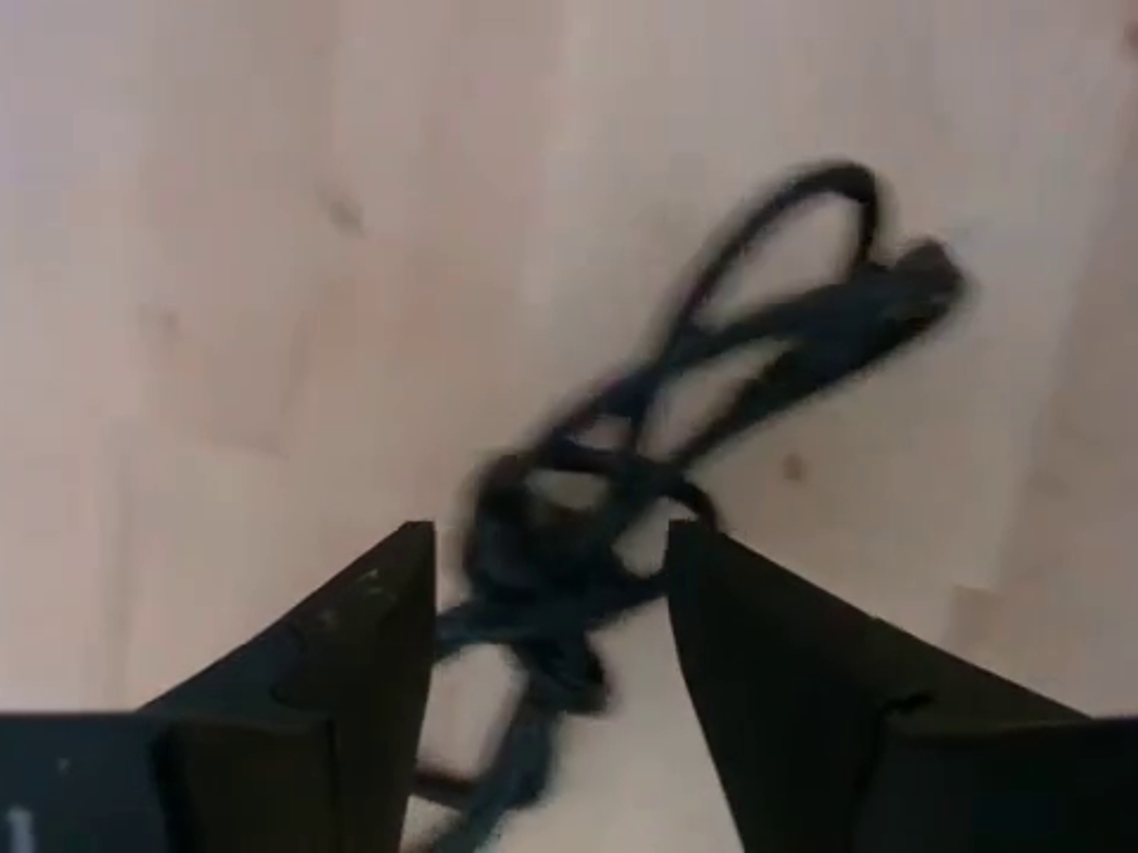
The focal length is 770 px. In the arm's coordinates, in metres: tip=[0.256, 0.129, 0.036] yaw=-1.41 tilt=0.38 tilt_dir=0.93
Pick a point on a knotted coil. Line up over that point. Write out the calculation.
Knotted coil: at (555, 512)
Going straight down, the gripper lands at: (582, 534)
Gap right in the picture ≈ -0.006 m
Gap up in the picture ≈ 0.003 m
Picture right, in the arm's axes = (cos(yaw), sin(yaw)) = (cos(-1.41), sin(-1.41)) = (0.160, -0.987)
Picture up, in the arm's axes = (-sin(yaw), cos(yaw)) = (0.987, 0.160)
Move = gap right * picture right + gap up * picture up = -0.006 * (0.160, -0.987) + 0.003 * (0.987, 0.160) = (0.002, 0.006) m
Goal = tip + move = (0.256, 0.129) + (0.002, 0.006) = (0.258, 0.135) m
Length of the move = sqrt(0.002^2 + 0.006^2) = 0.006 m
Already lined up (within 0.02 m)? 0.006 < 0.02, so yes
